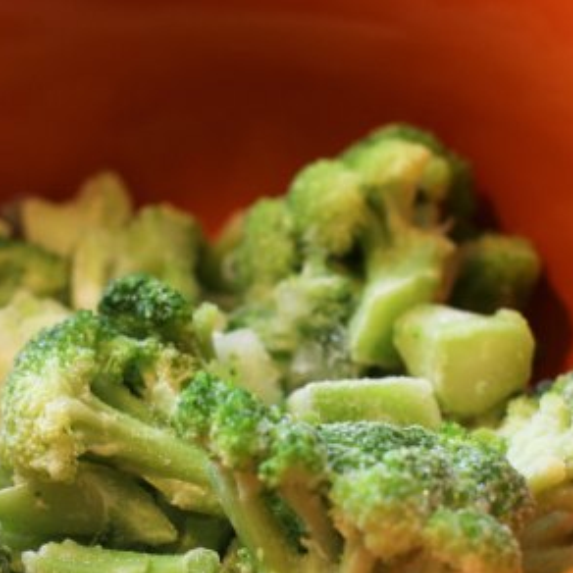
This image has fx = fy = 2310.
Prompt: Quick one: depth of the broccoli stem seen at 77,511?
Response: 331 mm, roughly.

Prompt: Estimate the real-world distance between the broccoli stem seen at 77,511 and the broccoli seen at 356,519.
Response: Looks like 54 mm.

